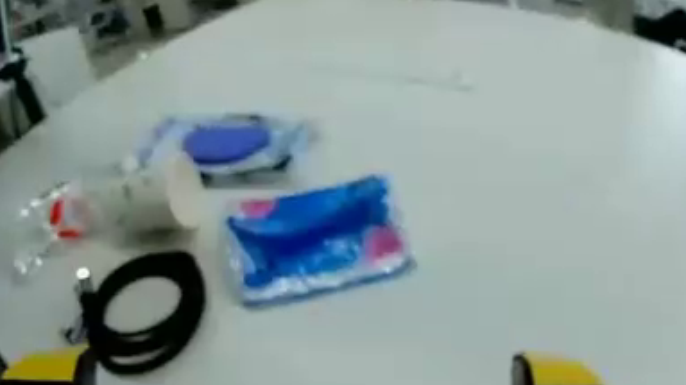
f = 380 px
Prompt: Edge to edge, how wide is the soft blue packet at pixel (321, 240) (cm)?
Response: 13.3

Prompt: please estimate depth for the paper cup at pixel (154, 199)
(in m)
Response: 0.292

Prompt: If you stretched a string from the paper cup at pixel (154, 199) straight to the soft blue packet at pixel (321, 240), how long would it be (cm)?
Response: 13.7

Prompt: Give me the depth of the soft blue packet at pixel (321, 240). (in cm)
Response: 28.6

